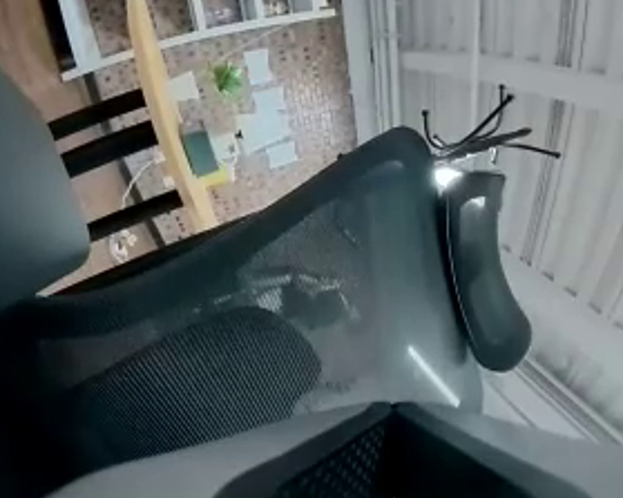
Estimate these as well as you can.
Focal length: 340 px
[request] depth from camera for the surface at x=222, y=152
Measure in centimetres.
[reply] 101 cm
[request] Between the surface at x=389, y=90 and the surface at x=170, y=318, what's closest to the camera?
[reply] The surface at x=170, y=318
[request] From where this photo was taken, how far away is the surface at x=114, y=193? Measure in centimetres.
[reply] 247 cm
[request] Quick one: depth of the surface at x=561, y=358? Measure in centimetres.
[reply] 231 cm
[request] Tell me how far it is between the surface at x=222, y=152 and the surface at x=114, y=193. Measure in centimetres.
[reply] 192 cm
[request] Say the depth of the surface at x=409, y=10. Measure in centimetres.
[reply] 255 cm
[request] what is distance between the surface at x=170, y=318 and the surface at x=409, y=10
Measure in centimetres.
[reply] 333 cm
